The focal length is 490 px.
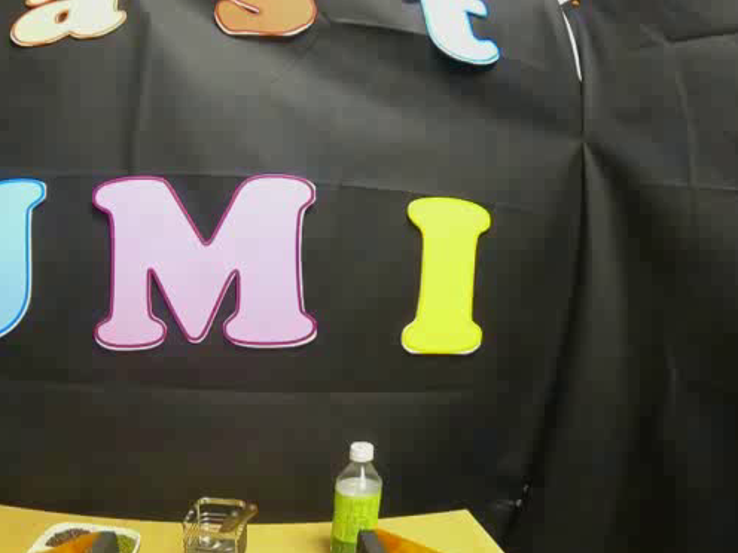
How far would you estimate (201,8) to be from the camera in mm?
804

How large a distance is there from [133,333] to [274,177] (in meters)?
0.388

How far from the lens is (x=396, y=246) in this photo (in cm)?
87.1

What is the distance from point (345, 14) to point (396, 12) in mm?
116

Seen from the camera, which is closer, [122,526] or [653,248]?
[122,526]

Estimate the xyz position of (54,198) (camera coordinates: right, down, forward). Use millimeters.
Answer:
(-523, -174, 704)

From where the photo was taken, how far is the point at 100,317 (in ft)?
2.345

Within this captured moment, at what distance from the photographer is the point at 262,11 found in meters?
0.837

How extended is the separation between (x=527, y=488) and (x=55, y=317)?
1044mm

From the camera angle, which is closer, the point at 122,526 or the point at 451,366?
the point at 122,526

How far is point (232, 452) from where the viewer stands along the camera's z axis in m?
0.762

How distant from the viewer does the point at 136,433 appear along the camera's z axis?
716 mm

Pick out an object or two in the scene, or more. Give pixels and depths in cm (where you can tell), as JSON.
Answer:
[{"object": "green-labelled bottle", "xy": [354, 507], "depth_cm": 56.3}, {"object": "wire holder", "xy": [217, 538]}]

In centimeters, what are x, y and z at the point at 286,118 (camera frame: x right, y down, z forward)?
(-13.2, -33.0, 83.1)

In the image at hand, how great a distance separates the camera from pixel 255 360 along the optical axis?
2.583 ft

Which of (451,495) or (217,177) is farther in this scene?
(451,495)

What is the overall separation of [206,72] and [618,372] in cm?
102.9

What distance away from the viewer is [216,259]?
777 millimetres
